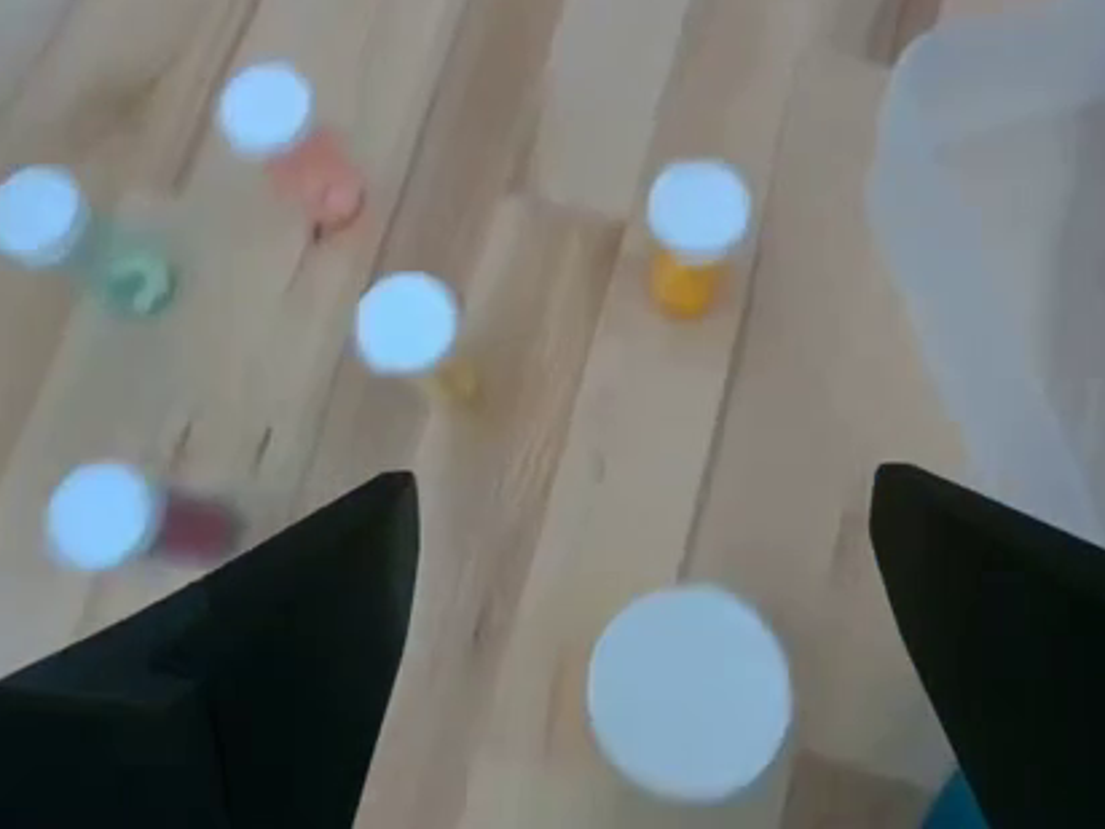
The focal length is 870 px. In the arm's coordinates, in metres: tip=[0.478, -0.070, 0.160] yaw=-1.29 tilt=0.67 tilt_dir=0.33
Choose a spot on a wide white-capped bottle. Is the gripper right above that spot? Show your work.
Wide white-capped bottle: at (687, 688)
Where the gripper would land: (615, 588)
Offset right in the image: about 0.014 m
Offset up in the image: about -0.025 m
Image right, in the arm's axes = (cos(yaw), sin(yaw)) = (cos(-1.29), sin(-1.29)) = (0.277, -0.961)
Image up, in the arm's axes = (-sin(yaw), cos(yaw)) = (0.961, 0.277)
Move = offset right * image right + offset up * image up = 0.014 * (0.277, -0.961) + (-0.025) * (0.961, 0.277) = (-0.020, -0.020) m
New position = tip + move = (0.478, -0.070) + (-0.020, -0.020) = (0.458, -0.090) m
Distance to move = sqrt((-0.020)^2 + (-0.020)^2) = 0.028 m
Lined up (within 0.02 m)? 0.028 >= 0.02, so no
